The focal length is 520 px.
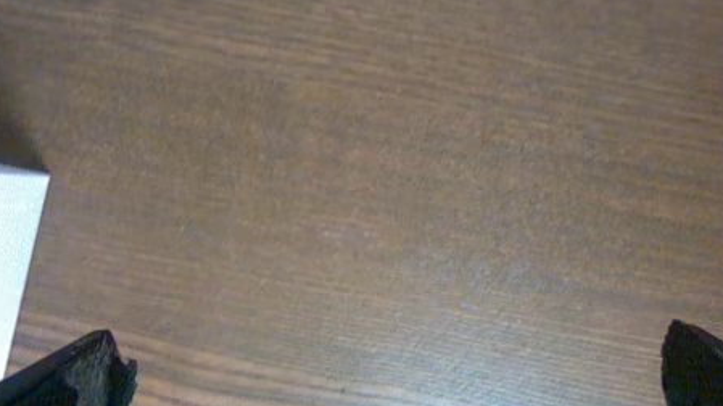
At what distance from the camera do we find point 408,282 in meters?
0.264

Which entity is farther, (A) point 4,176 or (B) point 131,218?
(B) point 131,218

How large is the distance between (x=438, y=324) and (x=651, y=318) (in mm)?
109

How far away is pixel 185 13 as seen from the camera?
0.262 metres

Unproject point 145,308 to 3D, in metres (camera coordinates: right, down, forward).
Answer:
(-0.106, 0.051, 0.262)

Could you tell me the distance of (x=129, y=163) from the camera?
0.857 ft

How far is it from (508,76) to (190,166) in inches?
6.60

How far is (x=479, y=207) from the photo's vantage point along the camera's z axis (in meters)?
0.265

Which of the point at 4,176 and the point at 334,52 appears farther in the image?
the point at 334,52

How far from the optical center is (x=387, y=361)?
264 mm

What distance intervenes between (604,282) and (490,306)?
2.37 inches

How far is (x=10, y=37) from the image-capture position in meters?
0.260

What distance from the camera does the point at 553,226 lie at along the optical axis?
0.265m

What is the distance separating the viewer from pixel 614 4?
26.6 centimetres

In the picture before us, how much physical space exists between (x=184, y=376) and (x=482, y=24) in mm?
231

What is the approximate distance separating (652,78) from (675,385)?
224mm

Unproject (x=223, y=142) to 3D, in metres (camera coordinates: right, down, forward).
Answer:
(-0.069, -0.031, 0.262)

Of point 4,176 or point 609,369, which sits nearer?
point 4,176

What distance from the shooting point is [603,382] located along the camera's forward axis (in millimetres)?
266

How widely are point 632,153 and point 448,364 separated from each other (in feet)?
0.471

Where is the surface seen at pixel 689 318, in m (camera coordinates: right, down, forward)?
(0.169, 0.059, 0.267)
